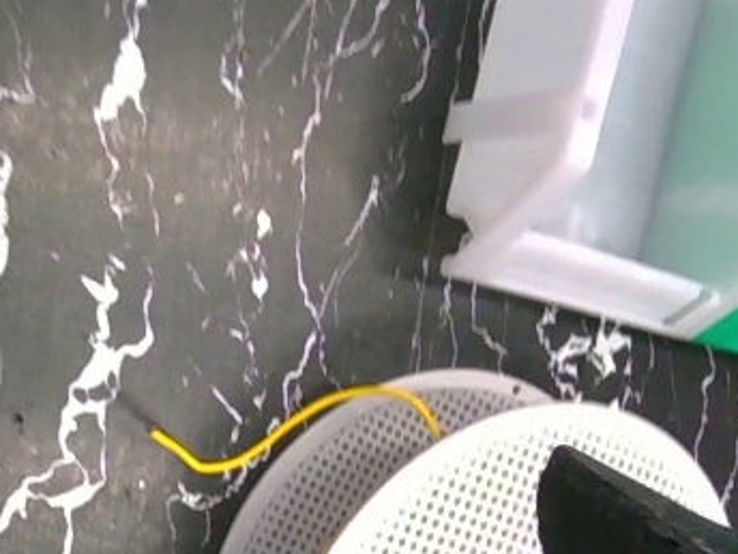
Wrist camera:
Operator: Guess how far point (644, 237) is from the lens. A rough figure will do. Tell me briefly.
Robot: Roughly 412 millimetres from the viewpoint.
Operator: Guess how far point (194, 499) is from the lens. A rough figure will do. Tell me briefly.
Robot: Roughly 328 millimetres from the viewpoint.
Operator: Guess how far point (728, 254) is from the lens. A rough figure will do. Tell me briefly.
Robot: Roughly 373 millimetres from the viewpoint.
Operator: Guess how far point (367, 479) is from the lens. A rough figure will do. Tell me briefly.
Robot: Roughly 359 millimetres from the viewpoint.
Operator: Guess how far point (702, 28) is from the lens. A rough figure will do. Tell me briefly.
Robot: Roughly 414 millimetres from the viewpoint.
Operator: Guess how far point (20, 473) is from the lens. A rough figure will do. Tell me briefly.
Robot: Roughly 298 millimetres from the viewpoint.
Operator: distance camera point (494, 340)
A rough figure will do. Tell me briefly.
Robot: About 384 millimetres.
